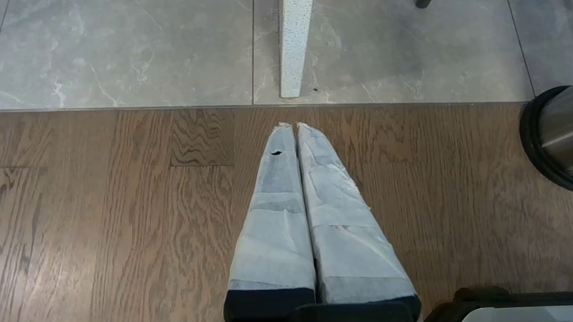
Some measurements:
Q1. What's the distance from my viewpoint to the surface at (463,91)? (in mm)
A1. 800 millimeters

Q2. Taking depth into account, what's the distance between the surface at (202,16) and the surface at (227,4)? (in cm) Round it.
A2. 7 centimeters

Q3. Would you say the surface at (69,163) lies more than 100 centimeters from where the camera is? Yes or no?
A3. no

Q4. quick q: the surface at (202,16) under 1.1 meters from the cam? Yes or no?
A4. yes

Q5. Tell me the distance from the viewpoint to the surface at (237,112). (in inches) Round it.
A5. 30 inches

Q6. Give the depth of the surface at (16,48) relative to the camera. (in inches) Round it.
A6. 31 inches

